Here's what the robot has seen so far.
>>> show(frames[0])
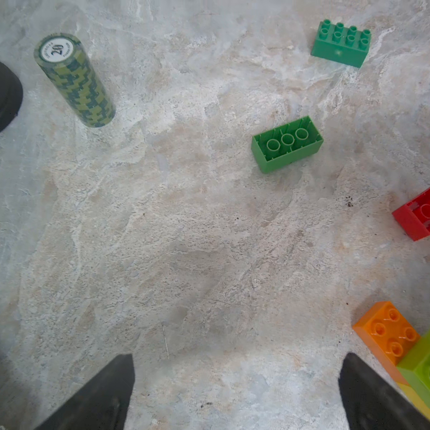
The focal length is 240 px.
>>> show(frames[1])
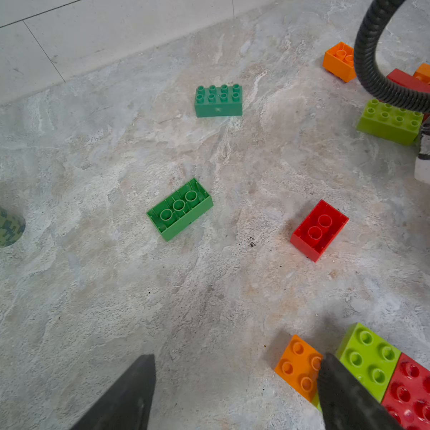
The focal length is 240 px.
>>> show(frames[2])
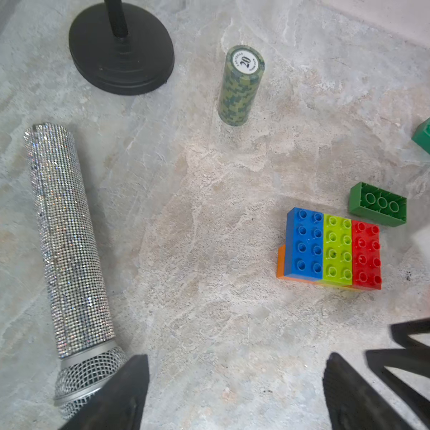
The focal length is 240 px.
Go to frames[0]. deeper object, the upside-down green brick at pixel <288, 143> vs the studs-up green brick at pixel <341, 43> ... studs-up green brick
